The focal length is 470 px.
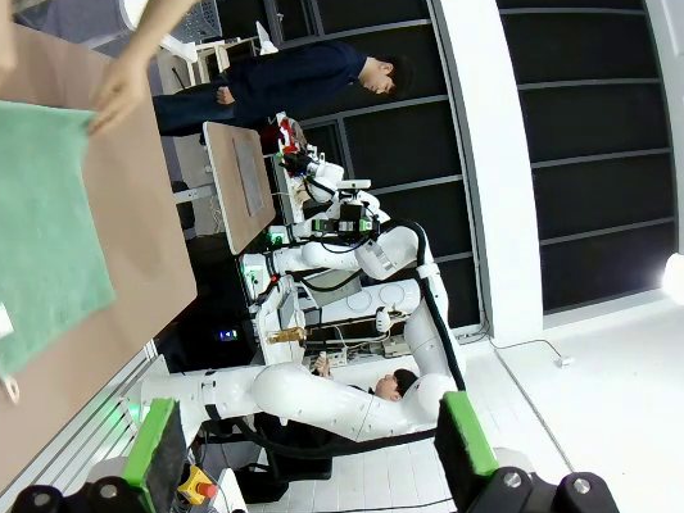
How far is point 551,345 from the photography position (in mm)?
4161

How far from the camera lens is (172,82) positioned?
3.493m

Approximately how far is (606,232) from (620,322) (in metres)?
0.991

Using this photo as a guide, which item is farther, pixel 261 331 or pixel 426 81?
pixel 426 81

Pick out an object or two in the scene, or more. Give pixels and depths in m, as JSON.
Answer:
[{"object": "towel", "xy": [21, 250], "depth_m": 0.509}]

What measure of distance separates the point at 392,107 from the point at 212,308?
317.1 cm

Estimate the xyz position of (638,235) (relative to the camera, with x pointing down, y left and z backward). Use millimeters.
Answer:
(-280, -3378, -4563)

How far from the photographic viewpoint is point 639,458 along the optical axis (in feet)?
8.187

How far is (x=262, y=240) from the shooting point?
261.4 centimetres

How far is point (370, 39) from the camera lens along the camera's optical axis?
439.4 cm

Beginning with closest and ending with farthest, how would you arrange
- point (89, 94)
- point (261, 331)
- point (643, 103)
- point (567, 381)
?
1. point (89, 94)
2. point (261, 331)
3. point (567, 381)
4. point (643, 103)

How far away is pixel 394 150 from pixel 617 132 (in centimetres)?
248.3

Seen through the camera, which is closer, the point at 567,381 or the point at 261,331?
the point at 261,331

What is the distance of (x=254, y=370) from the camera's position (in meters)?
1.001

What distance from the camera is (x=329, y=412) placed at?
36.49 inches

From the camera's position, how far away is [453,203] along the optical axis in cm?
468.9

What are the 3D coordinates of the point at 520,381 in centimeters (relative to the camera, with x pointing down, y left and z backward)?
(109.3, -160.4, -385.2)

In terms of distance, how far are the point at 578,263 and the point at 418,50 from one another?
280.7cm
